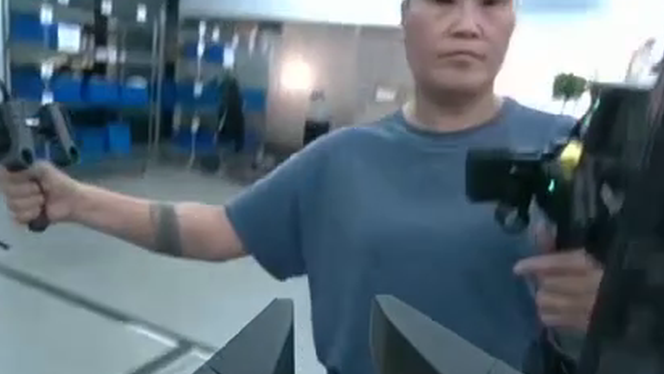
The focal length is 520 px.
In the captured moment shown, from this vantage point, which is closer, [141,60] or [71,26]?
[71,26]

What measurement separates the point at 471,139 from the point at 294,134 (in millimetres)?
4077

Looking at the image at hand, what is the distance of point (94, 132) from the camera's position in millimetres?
4026

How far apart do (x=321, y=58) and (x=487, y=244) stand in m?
4.110

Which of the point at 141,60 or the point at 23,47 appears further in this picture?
the point at 141,60

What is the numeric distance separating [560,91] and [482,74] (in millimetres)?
2402

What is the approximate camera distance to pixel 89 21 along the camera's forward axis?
3.949 metres

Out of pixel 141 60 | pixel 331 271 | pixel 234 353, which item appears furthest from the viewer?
pixel 141 60

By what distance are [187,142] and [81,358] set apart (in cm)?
306.6

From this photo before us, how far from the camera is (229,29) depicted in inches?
180.05

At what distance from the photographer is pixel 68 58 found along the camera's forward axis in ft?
12.574

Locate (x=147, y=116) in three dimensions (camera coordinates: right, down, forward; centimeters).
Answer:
(-160.2, -60.4, 443.8)

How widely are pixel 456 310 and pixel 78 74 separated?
406.4cm

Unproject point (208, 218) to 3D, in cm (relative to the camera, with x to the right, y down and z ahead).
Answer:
(-16.6, 4.2, 68.5)

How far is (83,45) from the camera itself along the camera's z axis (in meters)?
3.921

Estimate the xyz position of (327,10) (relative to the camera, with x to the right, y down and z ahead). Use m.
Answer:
(-0.049, -1.442, 4.432)

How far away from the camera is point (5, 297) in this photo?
7.172 ft

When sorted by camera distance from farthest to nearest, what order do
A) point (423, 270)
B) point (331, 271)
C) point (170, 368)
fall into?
point (170, 368) → point (331, 271) → point (423, 270)

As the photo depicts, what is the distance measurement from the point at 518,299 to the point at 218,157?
4.324m

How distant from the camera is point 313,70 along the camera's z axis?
4522 millimetres

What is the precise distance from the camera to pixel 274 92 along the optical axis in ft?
15.089

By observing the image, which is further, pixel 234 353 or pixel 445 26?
pixel 445 26

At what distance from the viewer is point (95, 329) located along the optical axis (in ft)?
6.704
